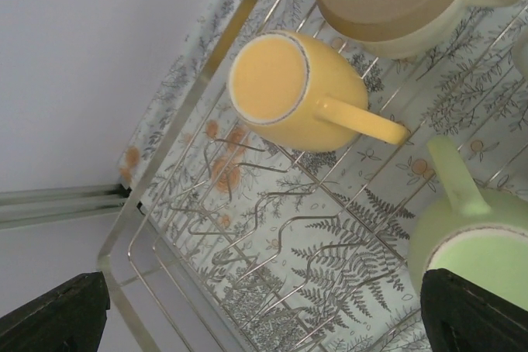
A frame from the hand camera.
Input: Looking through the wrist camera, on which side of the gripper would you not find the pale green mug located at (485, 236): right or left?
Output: left
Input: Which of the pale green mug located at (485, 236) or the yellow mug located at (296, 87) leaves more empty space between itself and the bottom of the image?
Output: the yellow mug
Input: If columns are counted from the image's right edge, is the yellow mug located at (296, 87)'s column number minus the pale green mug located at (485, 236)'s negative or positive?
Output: positive
